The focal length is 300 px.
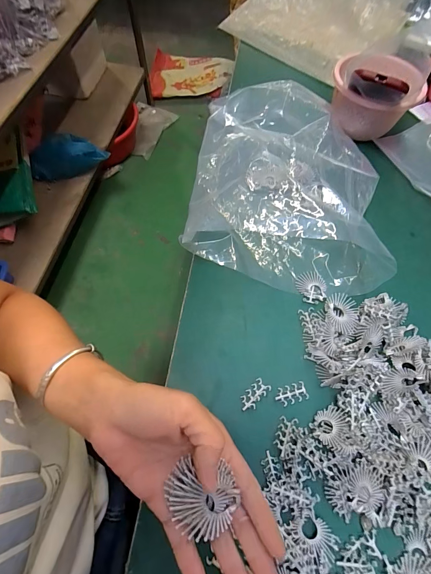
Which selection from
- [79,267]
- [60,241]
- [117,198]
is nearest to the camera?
[60,241]

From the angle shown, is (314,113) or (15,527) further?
(314,113)

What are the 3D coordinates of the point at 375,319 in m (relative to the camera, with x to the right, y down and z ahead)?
(0.190, 0.039, 0.360)

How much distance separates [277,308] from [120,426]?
0.254m

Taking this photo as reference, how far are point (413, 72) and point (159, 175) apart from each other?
1160mm

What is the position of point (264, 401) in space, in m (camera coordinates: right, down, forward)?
(0.056, 0.130, 0.344)

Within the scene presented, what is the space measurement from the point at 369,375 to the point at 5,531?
337mm

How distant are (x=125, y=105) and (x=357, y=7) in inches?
38.50

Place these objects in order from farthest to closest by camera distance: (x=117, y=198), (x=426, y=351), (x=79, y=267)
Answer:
(x=117, y=198) → (x=79, y=267) → (x=426, y=351)

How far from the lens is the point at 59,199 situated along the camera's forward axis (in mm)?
1123

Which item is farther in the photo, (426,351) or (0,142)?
(0,142)

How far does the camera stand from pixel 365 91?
1.476 ft

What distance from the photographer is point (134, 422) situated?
19.2cm

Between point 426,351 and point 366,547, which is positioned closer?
point 366,547

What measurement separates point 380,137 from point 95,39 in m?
1.428

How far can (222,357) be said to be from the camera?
369 mm

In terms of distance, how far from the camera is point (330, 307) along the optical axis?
374 millimetres

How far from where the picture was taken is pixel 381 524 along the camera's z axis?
0.954 feet

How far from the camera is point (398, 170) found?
51.8 centimetres

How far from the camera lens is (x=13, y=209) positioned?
3.080 ft

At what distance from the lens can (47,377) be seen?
0.773ft

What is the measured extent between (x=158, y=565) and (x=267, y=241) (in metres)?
0.385

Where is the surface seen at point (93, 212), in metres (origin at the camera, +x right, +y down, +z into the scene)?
(-0.550, -0.337, 1.366)
